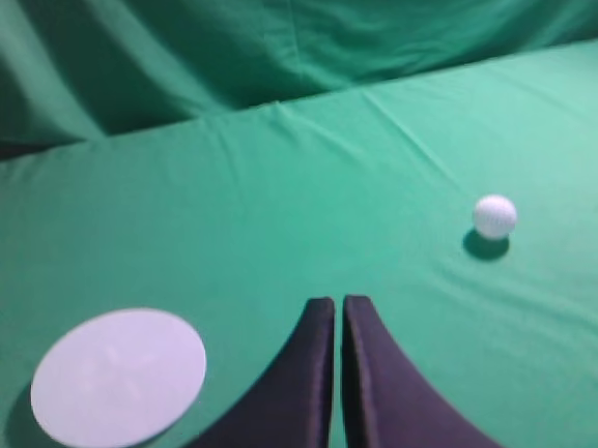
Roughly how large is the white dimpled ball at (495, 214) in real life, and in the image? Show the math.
True size ≈ 4.0 cm
Opposite edges: (495, 196), (495, 239)
Apparent size = 239 - 196 = 43 px
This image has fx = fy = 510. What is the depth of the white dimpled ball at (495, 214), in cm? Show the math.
Depth = focal length · true size / apparent size = 510 · 4.0 / 43 = 47.4 cm
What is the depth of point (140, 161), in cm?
63.6
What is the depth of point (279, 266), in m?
0.47
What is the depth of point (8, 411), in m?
0.36
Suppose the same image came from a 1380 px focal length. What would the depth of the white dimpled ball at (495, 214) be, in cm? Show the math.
Depth = focal length · true size / apparent size = 1380 · 4.0 / 43 = 128.4 cm
